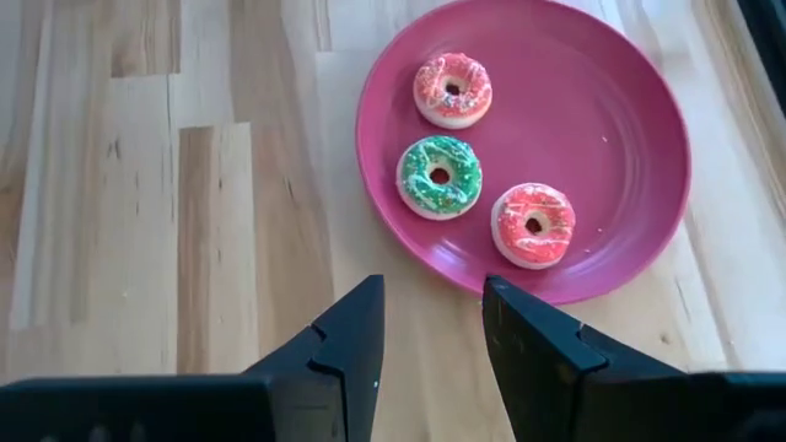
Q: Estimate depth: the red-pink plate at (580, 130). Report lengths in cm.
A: around 26.0 centimetres
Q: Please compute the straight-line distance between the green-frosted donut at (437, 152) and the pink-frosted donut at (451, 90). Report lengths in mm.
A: around 54 millimetres
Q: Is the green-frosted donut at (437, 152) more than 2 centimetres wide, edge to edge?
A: yes
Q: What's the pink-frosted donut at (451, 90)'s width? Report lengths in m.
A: around 0.048 metres
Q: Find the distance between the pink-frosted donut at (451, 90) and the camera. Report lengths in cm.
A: around 25.9 centimetres
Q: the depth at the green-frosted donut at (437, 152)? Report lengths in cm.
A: around 23.3 centimetres
